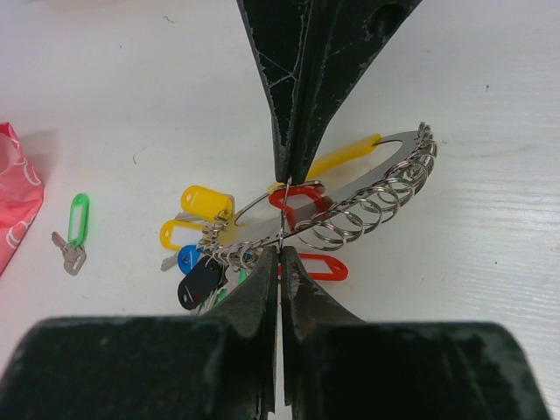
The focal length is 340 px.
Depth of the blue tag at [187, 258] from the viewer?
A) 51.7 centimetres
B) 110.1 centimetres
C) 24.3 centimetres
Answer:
C
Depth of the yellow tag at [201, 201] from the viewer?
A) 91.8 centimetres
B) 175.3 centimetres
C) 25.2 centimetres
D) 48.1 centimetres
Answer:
C
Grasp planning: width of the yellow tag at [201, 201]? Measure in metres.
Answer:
0.022 metres.
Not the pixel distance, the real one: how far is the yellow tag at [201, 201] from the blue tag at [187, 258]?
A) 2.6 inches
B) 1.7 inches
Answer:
B
